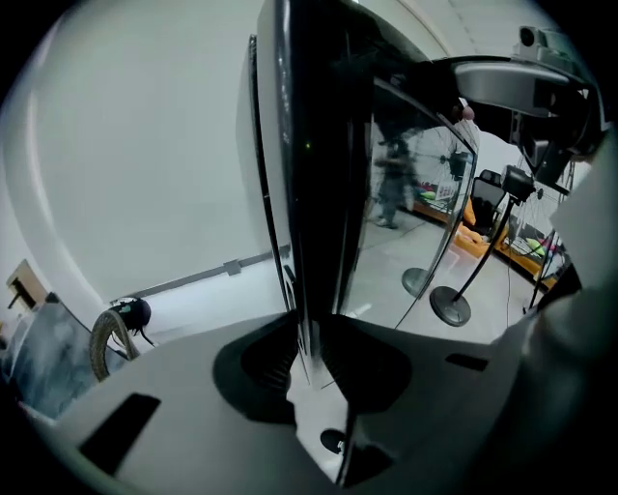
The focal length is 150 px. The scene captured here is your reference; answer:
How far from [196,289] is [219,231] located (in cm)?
35.2

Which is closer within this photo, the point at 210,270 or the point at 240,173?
the point at 240,173

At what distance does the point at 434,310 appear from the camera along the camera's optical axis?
84.2 centimetres

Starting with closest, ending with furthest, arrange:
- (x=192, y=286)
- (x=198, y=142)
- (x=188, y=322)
(x=198, y=142)
(x=188, y=322)
(x=192, y=286)

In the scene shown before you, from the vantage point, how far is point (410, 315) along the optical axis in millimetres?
846

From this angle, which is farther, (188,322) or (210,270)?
(210,270)

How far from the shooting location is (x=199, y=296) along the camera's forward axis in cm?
61.8

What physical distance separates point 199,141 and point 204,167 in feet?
0.33

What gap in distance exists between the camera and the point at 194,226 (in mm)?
538

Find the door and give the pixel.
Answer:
[318,192]

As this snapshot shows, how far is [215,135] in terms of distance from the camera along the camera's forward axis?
0.40 metres

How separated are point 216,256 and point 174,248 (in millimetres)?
212

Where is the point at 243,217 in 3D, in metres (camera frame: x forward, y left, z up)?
(0.634, 0.305, 0.132)

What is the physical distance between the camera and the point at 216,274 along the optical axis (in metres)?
0.73

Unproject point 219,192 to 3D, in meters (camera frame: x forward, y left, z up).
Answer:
(0.527, 0.372, 0.218)

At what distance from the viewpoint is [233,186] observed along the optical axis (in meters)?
0.54

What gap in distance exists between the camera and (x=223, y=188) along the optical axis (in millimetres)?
524

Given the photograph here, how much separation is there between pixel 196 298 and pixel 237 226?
427 millimetres
